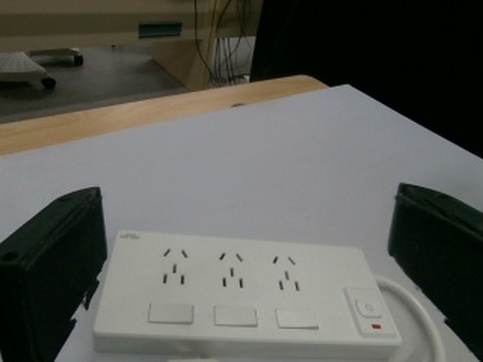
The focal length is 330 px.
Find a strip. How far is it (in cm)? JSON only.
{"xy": [240, 294], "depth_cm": 23.8}
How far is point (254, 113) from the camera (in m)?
0.503
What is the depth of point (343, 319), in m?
0.236
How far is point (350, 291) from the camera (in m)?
0.254
